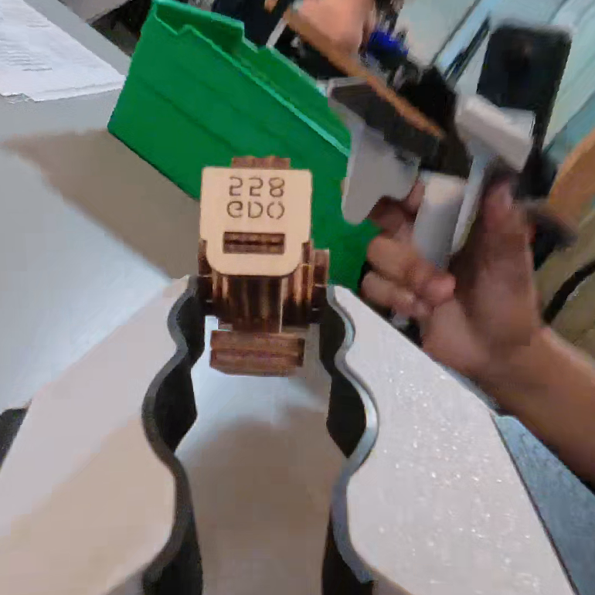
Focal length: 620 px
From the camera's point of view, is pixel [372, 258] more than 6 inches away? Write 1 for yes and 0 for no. 1
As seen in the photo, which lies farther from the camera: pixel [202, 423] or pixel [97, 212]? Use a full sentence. When pixel [202, 423] and pixel [97, 212] are compared by camera distance, the farther is pixel [97, 212].
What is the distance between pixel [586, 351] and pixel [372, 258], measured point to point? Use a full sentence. From pixel [586, 351] to pixel [372, 258] it is 167.3 inches.
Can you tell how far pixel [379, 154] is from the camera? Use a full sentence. Along the camera's viewing axis, pixel [379, 154] is 12.8 inches out.
